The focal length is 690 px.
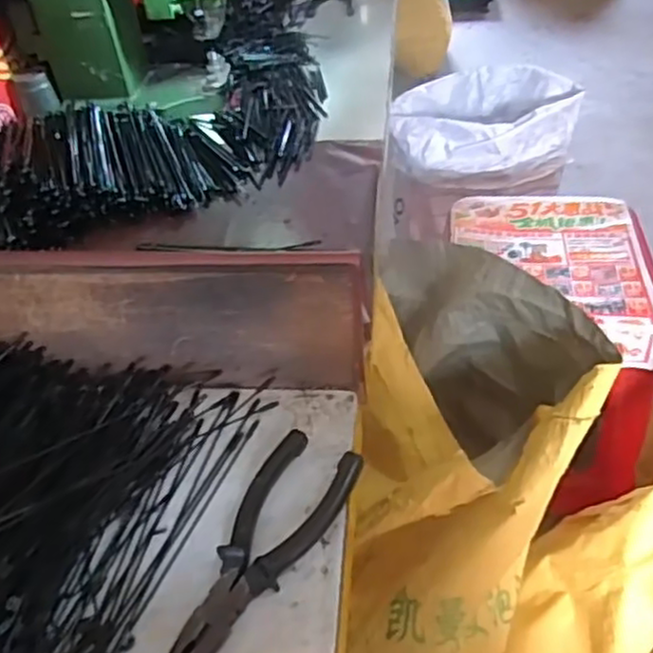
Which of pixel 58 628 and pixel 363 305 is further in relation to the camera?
pixel 363 305

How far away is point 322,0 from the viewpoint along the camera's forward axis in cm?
124.1

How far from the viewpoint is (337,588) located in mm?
427

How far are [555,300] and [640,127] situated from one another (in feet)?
7.538

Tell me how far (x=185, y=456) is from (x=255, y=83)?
63.2 cm

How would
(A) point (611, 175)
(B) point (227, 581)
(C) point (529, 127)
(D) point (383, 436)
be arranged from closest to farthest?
1. (B) point (227, 581)
2. (D) point (383, 436)
3. (C) point (529, 127)
4. (A) point (611, 175)

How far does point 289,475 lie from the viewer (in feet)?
1.587

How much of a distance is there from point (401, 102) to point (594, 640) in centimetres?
120.9

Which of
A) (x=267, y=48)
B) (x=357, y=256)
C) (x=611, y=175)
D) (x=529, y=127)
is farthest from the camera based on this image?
(x=611, y=175)

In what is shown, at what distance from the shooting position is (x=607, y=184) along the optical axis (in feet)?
7.660

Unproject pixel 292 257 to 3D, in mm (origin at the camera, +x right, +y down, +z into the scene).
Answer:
(-24, -49, 486)

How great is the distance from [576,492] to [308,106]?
77.7 cm

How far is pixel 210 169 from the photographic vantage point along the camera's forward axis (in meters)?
0.800

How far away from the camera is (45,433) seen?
504mm

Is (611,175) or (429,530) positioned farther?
(611,175)

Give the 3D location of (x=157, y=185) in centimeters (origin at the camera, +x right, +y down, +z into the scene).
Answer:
(-18.5, -15.5, 75.8)

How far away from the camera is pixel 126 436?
0.499 metres

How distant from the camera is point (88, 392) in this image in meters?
0.543

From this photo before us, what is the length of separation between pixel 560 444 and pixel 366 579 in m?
0.257

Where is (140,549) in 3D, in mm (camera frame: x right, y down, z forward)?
(-120, 144, 456)

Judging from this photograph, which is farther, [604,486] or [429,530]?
[604,486]

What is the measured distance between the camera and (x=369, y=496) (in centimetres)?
75.0

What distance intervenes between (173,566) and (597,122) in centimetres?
254.6
